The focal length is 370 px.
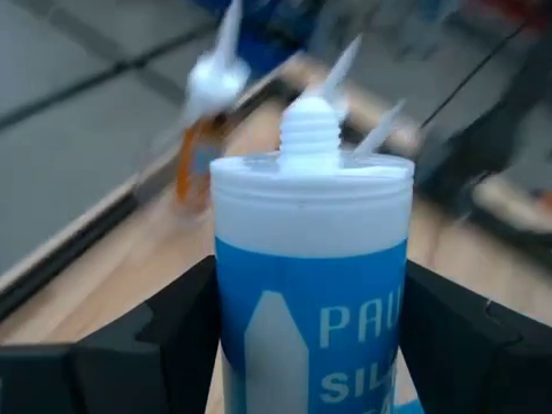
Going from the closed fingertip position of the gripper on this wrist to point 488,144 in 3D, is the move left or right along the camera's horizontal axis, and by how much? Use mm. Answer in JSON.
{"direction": "right", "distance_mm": 317}

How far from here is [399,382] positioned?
1.455 feet

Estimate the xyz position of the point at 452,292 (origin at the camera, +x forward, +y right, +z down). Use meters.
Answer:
(0.080, 0.038, 0.019)

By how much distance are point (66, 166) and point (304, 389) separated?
1617 mm

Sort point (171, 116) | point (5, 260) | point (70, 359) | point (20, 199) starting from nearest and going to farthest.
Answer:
1. point (70, 359)
2. point (5, 260)
3. point (20, 199)
4. point (171, 116)

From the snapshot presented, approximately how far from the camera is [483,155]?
58.5cm

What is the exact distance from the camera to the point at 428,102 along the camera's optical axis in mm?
2702

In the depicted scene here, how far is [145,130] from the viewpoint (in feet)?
5.585

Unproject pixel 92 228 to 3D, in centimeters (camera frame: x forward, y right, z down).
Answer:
(43.5, -21.6, 2.5)

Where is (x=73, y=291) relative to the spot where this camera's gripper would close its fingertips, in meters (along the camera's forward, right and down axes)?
(0.283, -0.226, 0.070)

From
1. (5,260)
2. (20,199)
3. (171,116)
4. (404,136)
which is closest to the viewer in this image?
(404,136)

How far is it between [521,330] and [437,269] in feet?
1.816

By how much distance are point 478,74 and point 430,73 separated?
25.13 inches

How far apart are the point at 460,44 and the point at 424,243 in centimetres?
362.5

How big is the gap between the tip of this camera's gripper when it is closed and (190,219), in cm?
39.8

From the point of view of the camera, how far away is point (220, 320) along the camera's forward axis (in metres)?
0.093

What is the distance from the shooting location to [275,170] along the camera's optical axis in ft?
0.259

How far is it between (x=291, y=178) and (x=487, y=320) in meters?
0.044

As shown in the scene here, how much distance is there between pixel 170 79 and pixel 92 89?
397 millimetres

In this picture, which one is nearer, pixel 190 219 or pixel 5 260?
pixel 190 219

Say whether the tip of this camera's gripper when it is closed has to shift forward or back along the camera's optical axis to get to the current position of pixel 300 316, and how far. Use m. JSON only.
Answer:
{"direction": "back", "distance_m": 0.031}

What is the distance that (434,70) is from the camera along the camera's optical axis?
9.922 ft

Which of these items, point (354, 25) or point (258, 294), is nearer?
point (258, 294)

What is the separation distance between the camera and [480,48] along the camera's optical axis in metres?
3.603

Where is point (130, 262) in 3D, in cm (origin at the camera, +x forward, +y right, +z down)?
(43.0, -16.9, 6.5)

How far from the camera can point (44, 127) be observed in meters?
1.536

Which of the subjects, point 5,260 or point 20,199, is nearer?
point 5,260
